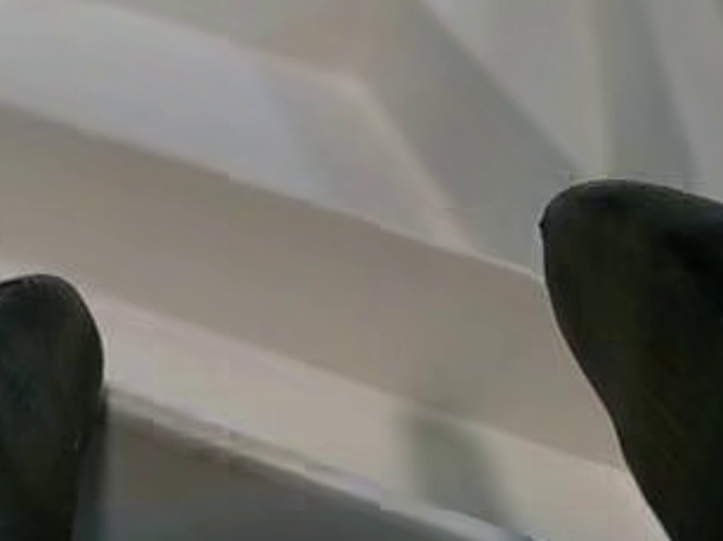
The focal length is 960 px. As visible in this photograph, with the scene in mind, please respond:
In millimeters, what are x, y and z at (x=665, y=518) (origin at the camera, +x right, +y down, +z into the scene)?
(25, 21, 88)

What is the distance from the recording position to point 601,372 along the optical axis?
3.87 inches

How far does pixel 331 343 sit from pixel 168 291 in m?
0.023

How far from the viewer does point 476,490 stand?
0.432 ft

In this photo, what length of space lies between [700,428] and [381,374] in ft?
0.196

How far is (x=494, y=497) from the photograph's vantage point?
0.132 m

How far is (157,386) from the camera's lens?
0.413 ft

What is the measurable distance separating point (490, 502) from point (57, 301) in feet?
0.215

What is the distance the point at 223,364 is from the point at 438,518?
0.127ft

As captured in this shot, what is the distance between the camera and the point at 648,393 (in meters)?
0.088

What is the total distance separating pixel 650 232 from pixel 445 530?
41 millimetres

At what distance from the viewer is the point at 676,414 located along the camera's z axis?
0.083 metres

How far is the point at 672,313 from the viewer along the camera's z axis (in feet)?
0.269

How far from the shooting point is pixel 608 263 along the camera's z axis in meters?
0.093

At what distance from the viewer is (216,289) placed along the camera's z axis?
130 mm

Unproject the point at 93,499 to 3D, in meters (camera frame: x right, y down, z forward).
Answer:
(-0.030, 0.026, 0.108)

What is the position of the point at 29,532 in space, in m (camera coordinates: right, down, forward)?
(-0.026, 0.021, 0.076)

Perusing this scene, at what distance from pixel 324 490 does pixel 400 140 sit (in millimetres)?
101
